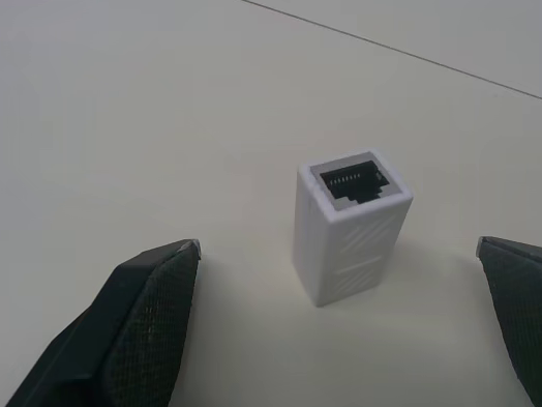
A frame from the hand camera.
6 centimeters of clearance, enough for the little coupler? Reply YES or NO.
YES
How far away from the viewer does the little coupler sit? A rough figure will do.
9 centimeters
